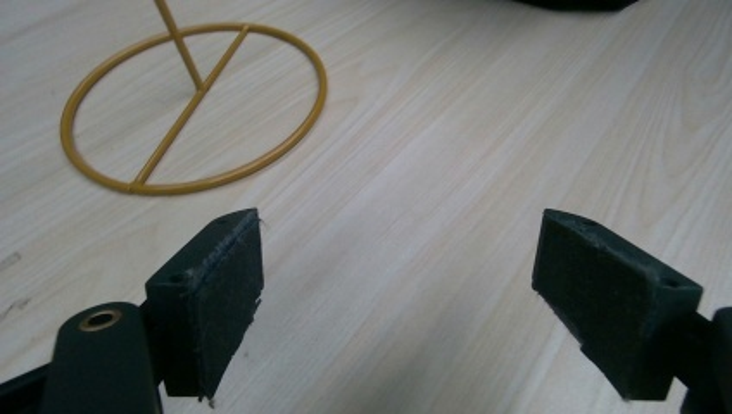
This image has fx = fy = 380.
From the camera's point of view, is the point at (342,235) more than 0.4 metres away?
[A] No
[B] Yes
[A]
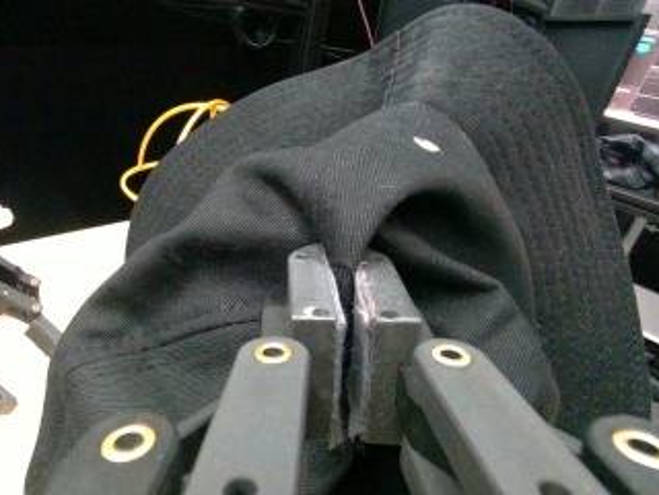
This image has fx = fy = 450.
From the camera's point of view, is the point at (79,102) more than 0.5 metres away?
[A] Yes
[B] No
[A]
